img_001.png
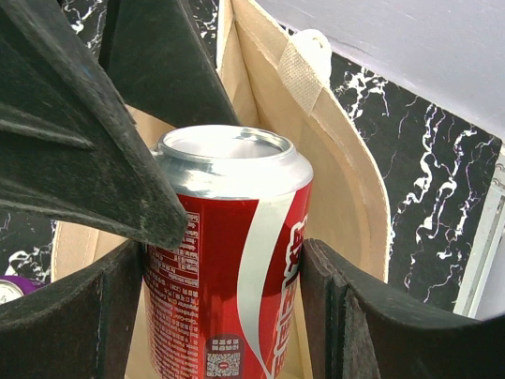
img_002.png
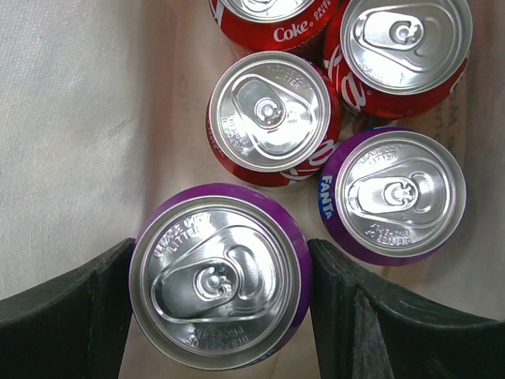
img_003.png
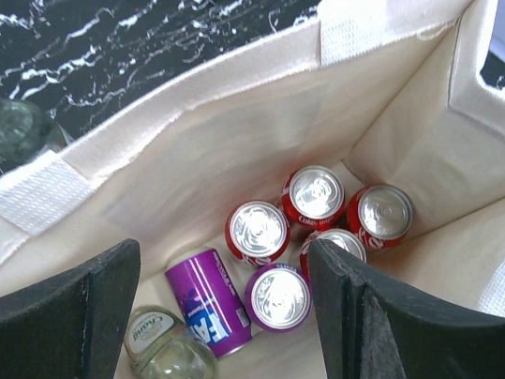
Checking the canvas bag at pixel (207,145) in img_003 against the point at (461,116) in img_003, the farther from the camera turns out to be the canvas bag at pixel (207,145) in img_003.
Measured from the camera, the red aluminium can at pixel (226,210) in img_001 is 11.1 centimetres away.
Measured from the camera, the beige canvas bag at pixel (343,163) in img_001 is 23.9 centimetres away.
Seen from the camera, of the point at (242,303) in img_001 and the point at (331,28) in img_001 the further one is the point at (331,28) in img_001.
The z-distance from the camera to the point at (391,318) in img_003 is 7.4 centimetres.
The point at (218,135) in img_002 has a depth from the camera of 16.1 centimetres.
